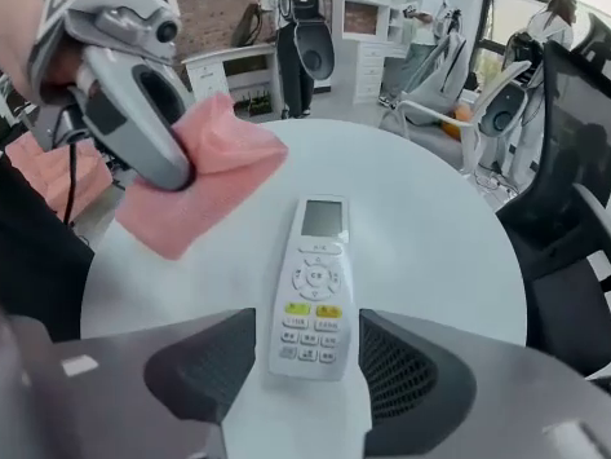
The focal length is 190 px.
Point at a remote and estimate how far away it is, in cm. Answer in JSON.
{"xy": [315, 310], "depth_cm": 12.1}
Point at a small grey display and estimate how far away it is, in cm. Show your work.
Pixel: (324, 216)
Endpoints: (304, 218), (341, 218)
Span in the image = 341 − 304 = 37 px
Real span ≈ 3.4 cm
Depth = focal length × real span ÷ span in the image = 190 × 3.4 ÷ 37 = 17.5 cm
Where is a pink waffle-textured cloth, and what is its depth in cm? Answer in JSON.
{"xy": [235, 154], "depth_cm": 9.6}
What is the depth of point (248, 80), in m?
1.91
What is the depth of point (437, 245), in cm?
16.2
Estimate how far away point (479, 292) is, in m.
0.13
